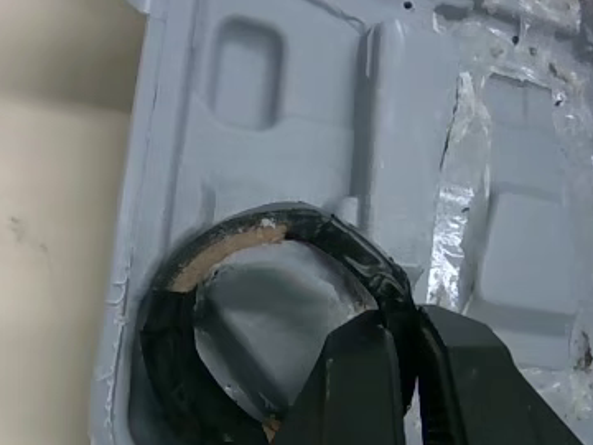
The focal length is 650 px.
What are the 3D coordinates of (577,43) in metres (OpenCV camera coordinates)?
(0.070, -0.045, 0.160)

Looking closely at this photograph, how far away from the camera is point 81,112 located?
0.129 m

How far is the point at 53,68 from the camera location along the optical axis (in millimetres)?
130

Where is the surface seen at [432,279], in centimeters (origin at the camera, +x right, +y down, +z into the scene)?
(2.8, 1.2, 13.2)

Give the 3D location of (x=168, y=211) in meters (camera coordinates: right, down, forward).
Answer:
(-0.022, -0.002, 0.115)

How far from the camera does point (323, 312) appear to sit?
11.8cm

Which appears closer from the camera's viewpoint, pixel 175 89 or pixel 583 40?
pixel 175 89

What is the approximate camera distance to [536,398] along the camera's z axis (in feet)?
0.233

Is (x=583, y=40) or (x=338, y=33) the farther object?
(x=583, y=40)

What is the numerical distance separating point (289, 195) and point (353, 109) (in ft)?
0.079

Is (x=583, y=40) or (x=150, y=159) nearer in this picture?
(x=150, y=159)

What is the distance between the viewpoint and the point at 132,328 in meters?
0.104

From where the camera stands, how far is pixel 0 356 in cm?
11.2

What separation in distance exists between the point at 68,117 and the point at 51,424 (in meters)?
0.056

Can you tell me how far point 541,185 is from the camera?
146mm

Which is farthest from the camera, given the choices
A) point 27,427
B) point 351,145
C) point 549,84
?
point 549,84

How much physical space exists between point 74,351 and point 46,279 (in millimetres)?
14

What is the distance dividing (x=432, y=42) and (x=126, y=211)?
0.240ft

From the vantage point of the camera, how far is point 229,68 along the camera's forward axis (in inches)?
5.10

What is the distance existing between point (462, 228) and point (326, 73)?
0.141ft

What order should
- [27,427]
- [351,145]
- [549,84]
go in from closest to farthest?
1. [27,427]
2. [351,145]
3. [549,84]

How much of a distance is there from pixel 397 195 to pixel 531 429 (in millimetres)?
68

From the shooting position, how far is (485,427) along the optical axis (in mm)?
66
